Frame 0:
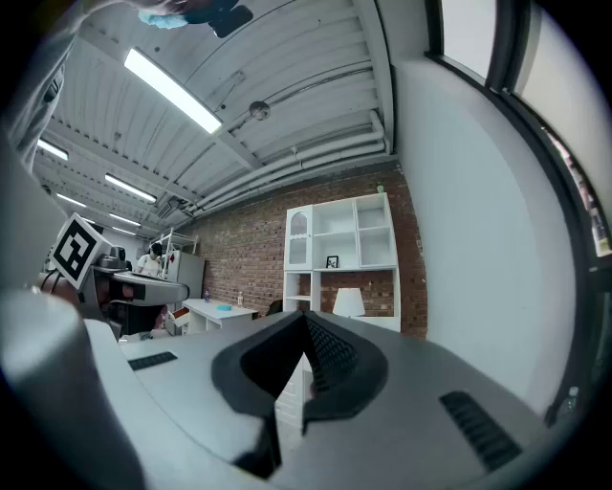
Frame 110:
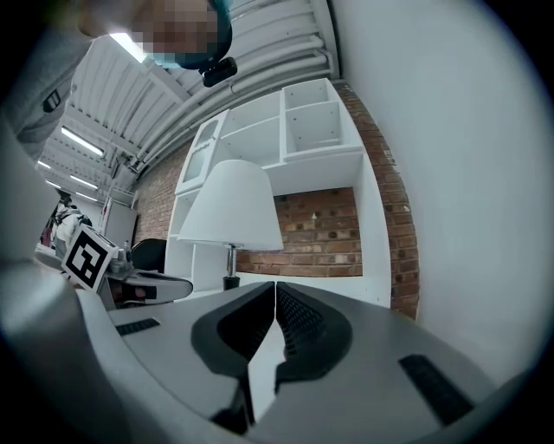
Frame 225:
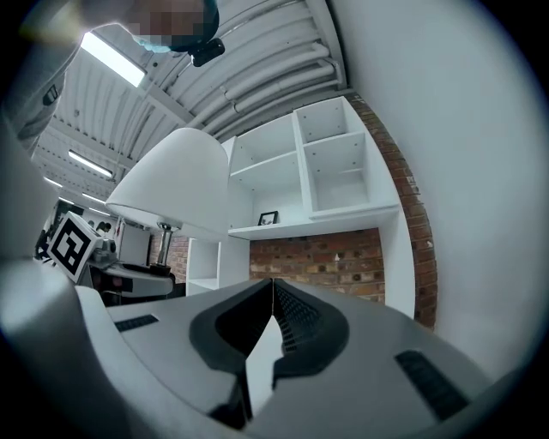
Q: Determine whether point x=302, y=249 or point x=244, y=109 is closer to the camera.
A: The nearer one is point x=302, y=249.
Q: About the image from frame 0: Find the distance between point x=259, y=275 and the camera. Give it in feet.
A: Close to 6.2 feet.
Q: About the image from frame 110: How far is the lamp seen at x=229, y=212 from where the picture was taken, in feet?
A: About 0.6 feet.
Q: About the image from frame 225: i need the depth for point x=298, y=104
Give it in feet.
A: Close to 3.5 feet.
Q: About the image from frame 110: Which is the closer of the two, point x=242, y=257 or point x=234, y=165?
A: That's point x=234, y=165.
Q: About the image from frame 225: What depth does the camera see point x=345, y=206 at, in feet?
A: Estimated at 2.0 feet.
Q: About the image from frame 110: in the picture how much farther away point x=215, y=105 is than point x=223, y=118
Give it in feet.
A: About 1.5 feet further away.
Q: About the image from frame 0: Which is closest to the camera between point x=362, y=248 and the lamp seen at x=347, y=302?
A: Should be the lamp seen at x=347, y=302.
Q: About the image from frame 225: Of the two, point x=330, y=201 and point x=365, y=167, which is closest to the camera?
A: Going with point x=365, y=167.
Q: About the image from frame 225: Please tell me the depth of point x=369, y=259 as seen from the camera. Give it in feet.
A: Close to 1.8 feet.
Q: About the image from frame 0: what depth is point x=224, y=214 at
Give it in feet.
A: Approximately 8.7 feet.
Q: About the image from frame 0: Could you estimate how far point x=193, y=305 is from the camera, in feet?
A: About 5.2 feet from the camera.
